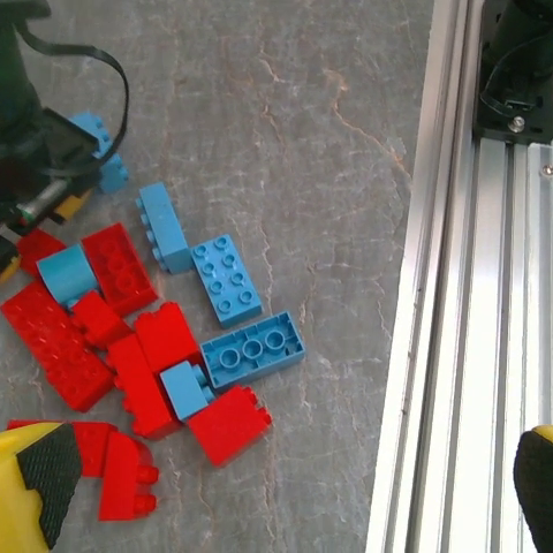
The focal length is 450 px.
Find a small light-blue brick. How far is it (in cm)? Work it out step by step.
Position in the image: (257, 350)
Opposite edges: (206, 370), (298, 334)
Size in pixels = √((298 − 206)² + (370 − 334)²) = 99 px
Physical size ≈ 6.5 cm
Depth = focal length × physical size / size in pixels = 450 × 6.5 / 99 = 29.5 cm
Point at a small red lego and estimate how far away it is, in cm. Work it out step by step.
Position in the image: (129, 475)
Opposite edges: (104, 475), (154, 481)
Size in pixels = √((154 − 104)² + (481 − 475)²) = 50 px
Physical size ≈ 3.0 cm
Depth = focal length × physical size / size in pixels = 450 × 3.0 / 50 = 27.0 cm
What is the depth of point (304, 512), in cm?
27.8
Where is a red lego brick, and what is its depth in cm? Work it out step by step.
Position in the image: (116, 265)
Opposite edges: (98, 280), (140, 260)
Size in pixels = √((140 − 98)² + (280 − 260)²) = 47 px
Physical size ≈ 3.2 cm
Depth = focal length × physical size / size in pixels = 450 × 3.2 / 47 = 30.6 cm
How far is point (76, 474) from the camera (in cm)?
9.4
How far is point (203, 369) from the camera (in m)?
0.30
